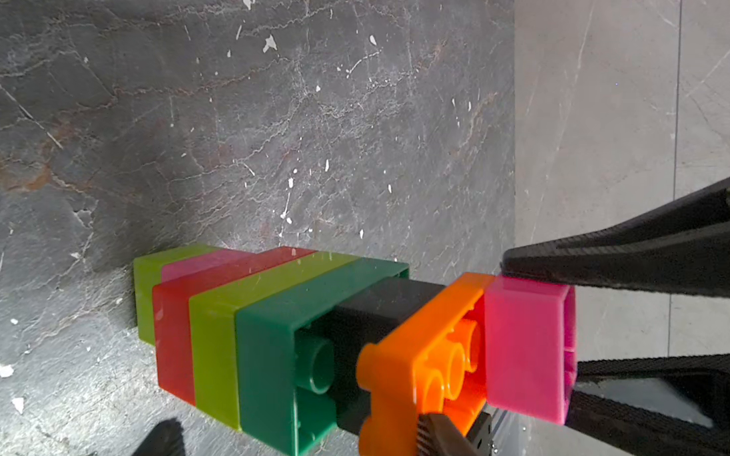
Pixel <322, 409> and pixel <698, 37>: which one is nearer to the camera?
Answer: pixel <322, 409>
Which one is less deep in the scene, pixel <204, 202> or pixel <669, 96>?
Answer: pixel <204, 202>
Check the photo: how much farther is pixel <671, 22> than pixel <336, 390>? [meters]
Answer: about 0.501 m
